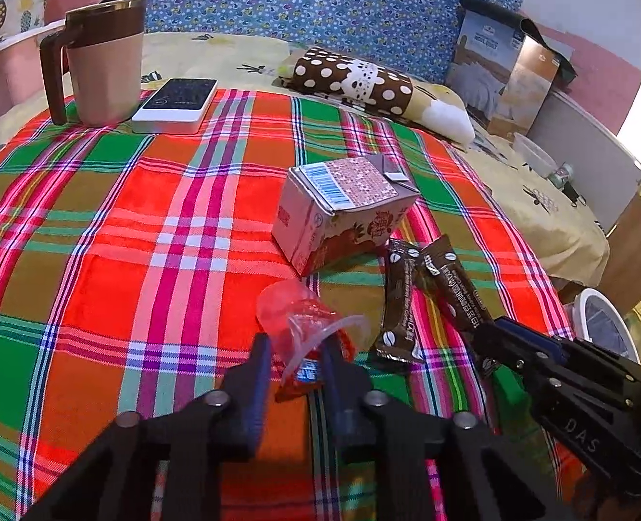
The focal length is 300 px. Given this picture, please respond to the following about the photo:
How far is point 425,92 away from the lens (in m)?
0.627

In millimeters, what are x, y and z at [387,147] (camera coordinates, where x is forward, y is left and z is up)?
(291, -71, 118)

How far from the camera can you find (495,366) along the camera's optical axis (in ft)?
0.501

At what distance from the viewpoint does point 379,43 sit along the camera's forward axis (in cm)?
106.2

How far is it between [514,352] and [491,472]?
0.335 ft

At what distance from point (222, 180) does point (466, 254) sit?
19.5cm

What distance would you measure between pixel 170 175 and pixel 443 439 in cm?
21.6

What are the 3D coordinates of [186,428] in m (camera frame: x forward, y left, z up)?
(0.061, 0.033, -0.043)

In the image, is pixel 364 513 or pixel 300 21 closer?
pixel 364 513

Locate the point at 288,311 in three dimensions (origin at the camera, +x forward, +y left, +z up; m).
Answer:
(0.136, 0.015, -0.023)

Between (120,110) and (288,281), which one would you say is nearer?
(288,281)

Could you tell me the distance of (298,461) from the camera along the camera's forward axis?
0.334 ft

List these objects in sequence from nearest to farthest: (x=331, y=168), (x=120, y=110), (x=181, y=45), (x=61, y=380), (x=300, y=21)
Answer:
(x=61, y=380), (x=331, y=168), (x=120, y=110), (x=181, y=45), (x=300, y=21)

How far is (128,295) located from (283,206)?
0.304ft

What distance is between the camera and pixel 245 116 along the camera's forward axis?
26.9 centimetres

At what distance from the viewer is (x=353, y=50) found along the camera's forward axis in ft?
3.558

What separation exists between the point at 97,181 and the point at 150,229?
0.072 metres

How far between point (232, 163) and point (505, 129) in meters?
1.289

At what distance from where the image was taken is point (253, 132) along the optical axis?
9.82 inches

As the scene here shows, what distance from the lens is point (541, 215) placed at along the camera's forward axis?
0.601 m

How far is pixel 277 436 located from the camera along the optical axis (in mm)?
107

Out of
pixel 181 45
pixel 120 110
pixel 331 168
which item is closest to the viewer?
pixel 331 168

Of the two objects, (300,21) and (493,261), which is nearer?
(493,261)
